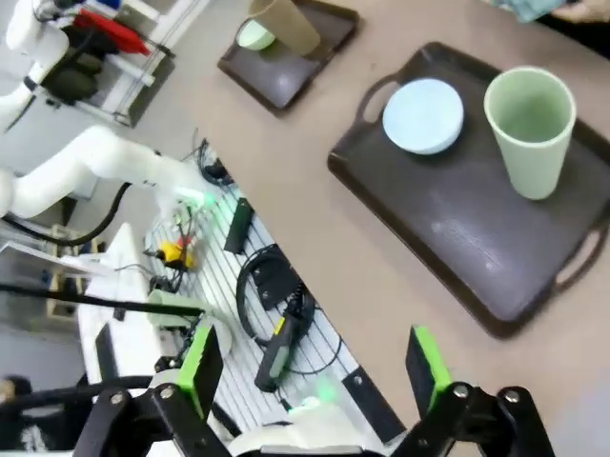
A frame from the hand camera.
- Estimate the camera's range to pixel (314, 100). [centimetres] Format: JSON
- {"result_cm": 64.2}
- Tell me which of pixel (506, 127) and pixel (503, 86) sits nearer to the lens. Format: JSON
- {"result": "pixel (503, 86)"}
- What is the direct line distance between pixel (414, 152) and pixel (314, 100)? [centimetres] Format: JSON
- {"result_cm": 28.8}
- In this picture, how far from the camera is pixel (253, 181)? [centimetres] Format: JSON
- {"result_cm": 68.6}
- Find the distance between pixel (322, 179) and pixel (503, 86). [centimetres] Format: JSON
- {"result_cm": 35.3}
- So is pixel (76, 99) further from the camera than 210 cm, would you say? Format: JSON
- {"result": true}
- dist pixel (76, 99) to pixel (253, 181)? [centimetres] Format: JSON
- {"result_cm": 381.7}
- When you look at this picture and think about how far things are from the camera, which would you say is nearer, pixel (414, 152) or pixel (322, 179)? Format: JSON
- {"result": "pixel (414, 152)"}
